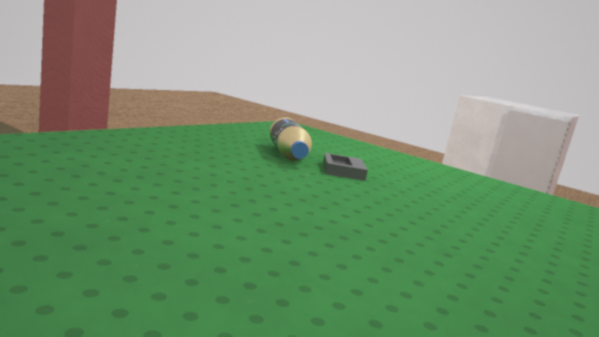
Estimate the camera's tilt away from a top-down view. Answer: approx. 76 deg
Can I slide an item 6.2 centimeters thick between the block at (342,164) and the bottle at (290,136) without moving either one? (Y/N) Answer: N
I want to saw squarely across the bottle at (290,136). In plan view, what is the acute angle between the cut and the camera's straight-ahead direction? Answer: approx. 77 deg
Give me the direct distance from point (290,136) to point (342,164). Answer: approx. 10.7 centimeters
